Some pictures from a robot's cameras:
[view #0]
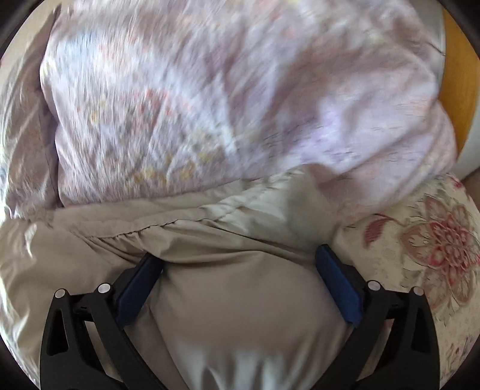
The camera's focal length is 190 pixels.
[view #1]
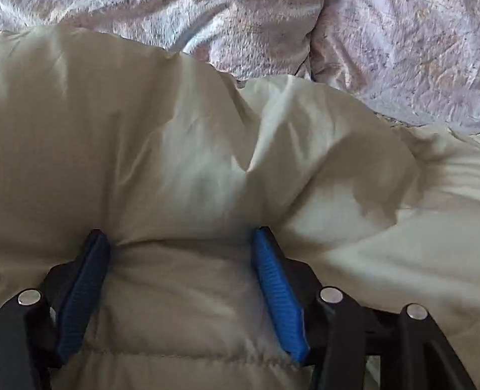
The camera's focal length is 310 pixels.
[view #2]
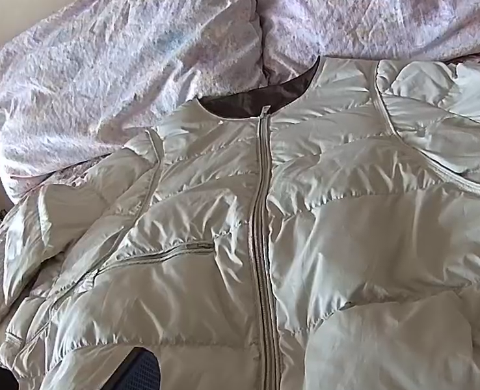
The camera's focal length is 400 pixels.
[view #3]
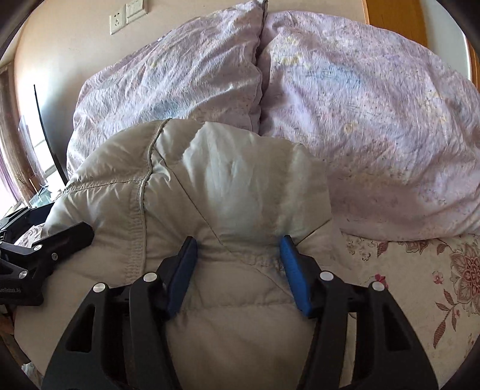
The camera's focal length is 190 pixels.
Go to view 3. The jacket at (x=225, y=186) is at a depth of 4.5 in.
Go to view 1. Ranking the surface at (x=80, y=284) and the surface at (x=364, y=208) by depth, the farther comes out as the surface at (x=364, y=208).
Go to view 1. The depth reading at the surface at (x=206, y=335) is 3.6 in.
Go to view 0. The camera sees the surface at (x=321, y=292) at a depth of 3.3 in.
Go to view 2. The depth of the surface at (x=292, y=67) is 24.1 in.
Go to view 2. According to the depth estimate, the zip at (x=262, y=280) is 11.5 in from the camera.
